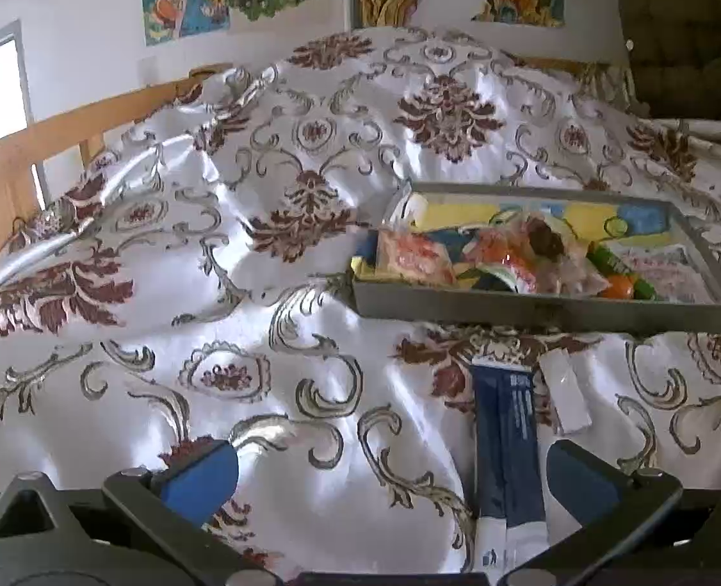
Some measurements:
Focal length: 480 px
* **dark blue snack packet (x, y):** 506,449
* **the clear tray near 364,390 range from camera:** Not visible.
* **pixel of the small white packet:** 565,394
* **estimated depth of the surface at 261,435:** 26.7 centimeters.
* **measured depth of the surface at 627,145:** 65.5 centimeters.
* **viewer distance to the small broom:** No small broom visible.
